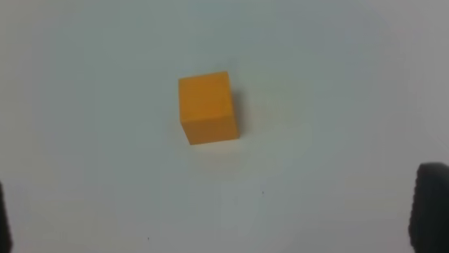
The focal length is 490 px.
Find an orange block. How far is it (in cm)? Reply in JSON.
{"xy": [207, 116], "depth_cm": 32.0}
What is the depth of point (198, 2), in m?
0.43
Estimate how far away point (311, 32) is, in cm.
39.2
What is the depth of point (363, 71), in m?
0.36
